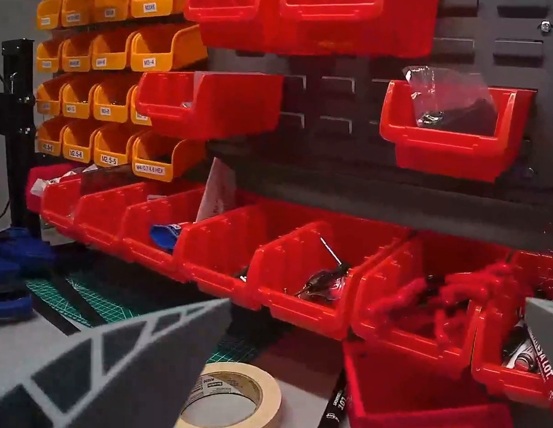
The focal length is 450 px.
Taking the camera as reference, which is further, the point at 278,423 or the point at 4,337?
the point at 4,337

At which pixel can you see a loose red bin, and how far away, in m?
(425, 426), 0.325 m

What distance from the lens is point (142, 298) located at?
2.211 ft

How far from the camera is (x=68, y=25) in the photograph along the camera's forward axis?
0.76m

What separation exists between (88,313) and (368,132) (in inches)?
16.83

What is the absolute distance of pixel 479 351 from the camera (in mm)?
309

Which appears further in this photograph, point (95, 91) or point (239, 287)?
point (95, 91)

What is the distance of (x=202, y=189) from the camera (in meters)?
0.65

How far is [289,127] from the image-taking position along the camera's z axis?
604mm

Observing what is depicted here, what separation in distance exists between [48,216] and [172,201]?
8.32 inches

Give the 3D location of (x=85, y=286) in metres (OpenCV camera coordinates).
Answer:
(-0.292, 0.110, 0.713)

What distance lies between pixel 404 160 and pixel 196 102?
235mm

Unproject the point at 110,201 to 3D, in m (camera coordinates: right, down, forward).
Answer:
(-0.229, -0.016, 0.643)

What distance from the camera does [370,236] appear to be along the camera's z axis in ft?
1.69

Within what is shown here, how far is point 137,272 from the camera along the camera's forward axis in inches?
30.18

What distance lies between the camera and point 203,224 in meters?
0.51

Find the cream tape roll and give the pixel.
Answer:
(226, 415)

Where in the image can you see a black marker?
(331, 411)

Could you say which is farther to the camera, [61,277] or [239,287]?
[61,277]

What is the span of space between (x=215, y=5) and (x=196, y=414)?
41.7 cm
